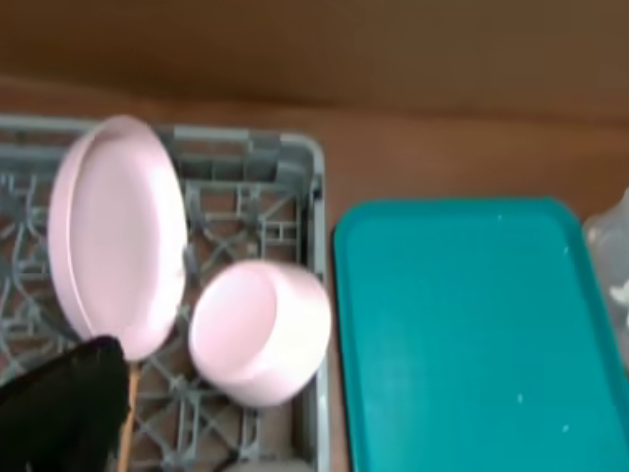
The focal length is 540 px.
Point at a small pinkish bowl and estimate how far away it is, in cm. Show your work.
Pixel: (259, 338)
Endpoints: (242, 402), (276, 264)
Span in pixels = √((276 - 242)² + (402 - 264)²) = 142 px
Physical span ≈ 10.7 cm
Distance from the camera = focal length · physical span / span in pixels = 540 · 10.7 / 142 = 40.7 cm
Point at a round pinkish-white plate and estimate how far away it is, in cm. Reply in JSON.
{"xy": [115, 216], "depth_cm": 42.5}
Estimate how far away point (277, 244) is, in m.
0.552
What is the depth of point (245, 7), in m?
0.507
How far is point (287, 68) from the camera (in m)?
0.593
